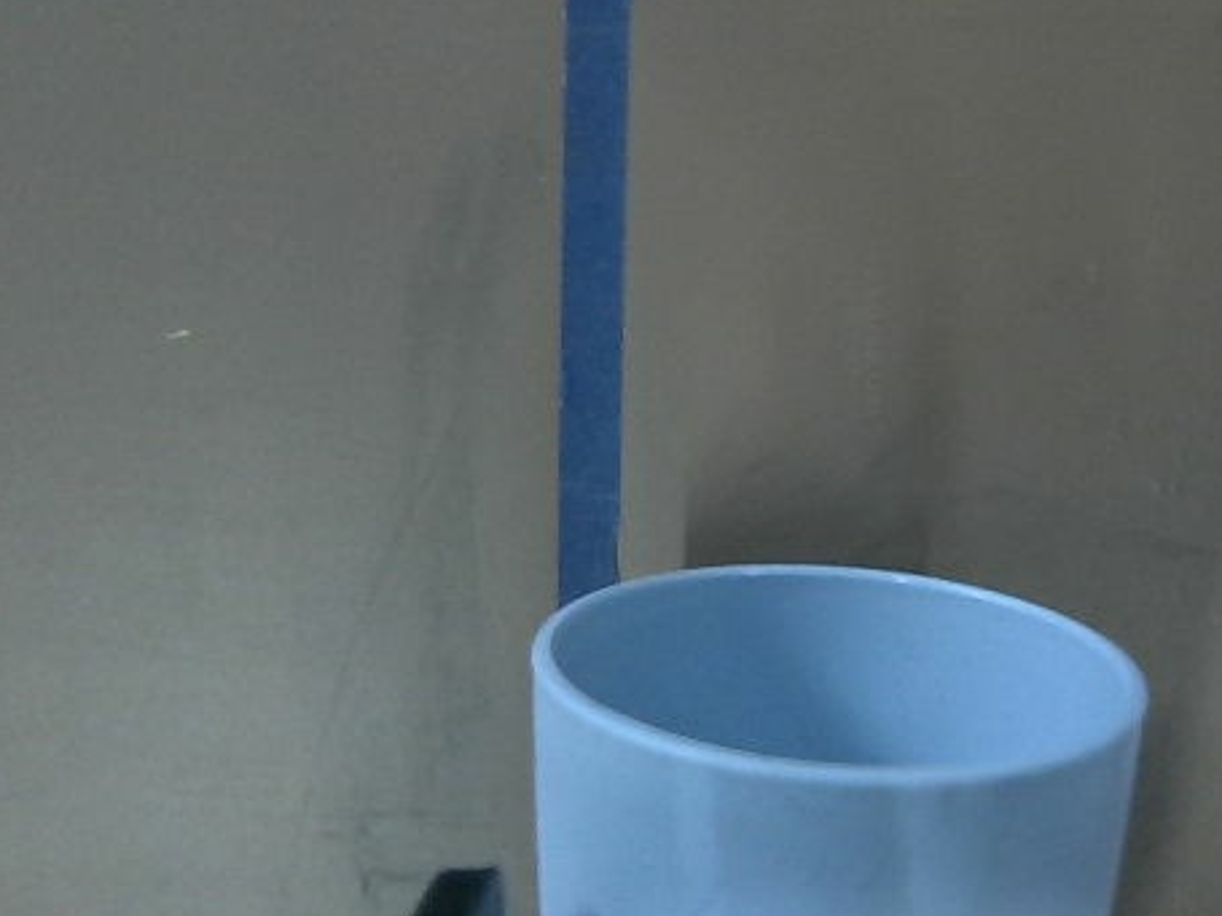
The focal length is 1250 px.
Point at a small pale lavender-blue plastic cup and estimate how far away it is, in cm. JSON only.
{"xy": [833, 791], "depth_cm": 12.9}
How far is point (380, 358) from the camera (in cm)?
19.9
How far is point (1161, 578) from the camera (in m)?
0.202
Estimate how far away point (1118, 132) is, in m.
0.196
